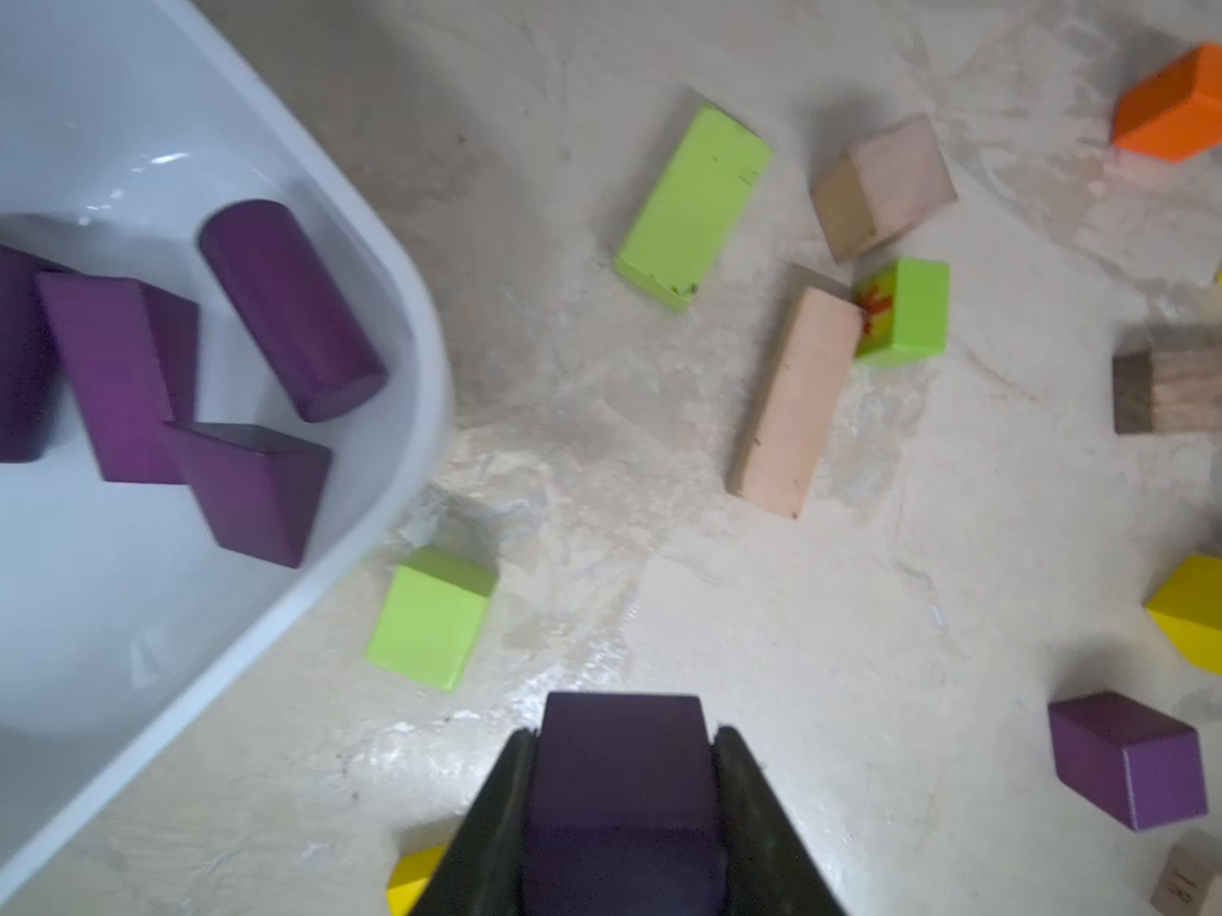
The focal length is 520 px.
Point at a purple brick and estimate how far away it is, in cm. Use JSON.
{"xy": [123, 326], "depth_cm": 15.8}
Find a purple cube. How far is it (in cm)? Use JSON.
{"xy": [1127, 755], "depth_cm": 17.8}
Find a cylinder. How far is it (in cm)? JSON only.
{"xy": [274, 277], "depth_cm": 15.4}
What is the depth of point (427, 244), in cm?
18.8
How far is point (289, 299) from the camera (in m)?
0.154
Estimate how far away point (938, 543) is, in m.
0.204
